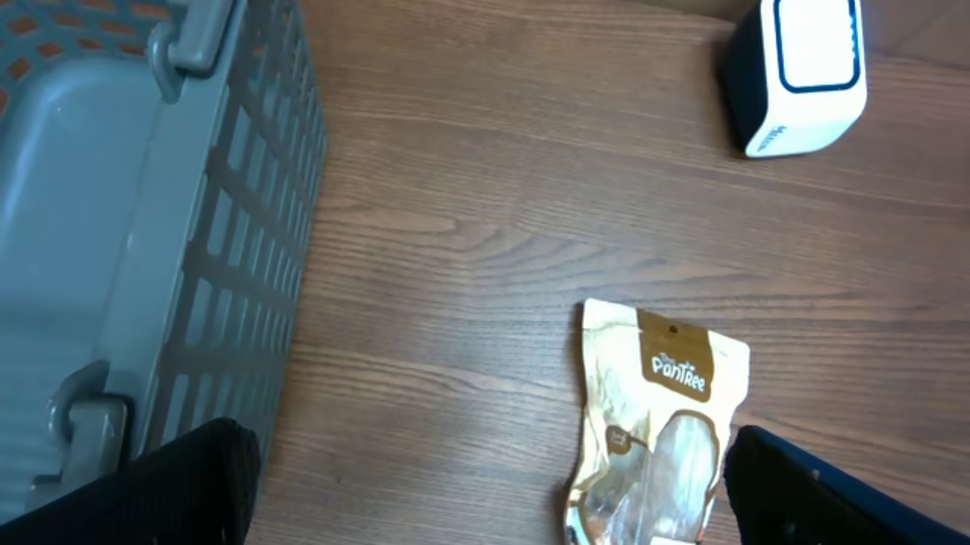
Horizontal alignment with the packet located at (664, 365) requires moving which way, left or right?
right
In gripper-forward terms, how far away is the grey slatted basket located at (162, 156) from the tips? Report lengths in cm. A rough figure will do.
approx. 9 centimetres
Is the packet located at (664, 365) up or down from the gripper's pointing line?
down
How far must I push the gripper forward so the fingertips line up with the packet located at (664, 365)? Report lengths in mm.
approx. 236 millimetres
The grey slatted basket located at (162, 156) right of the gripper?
no
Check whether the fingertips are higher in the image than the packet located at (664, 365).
no
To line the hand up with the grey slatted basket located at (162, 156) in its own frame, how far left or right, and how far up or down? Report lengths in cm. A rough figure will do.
left: 10 centimetres, then up: 4 centimetres
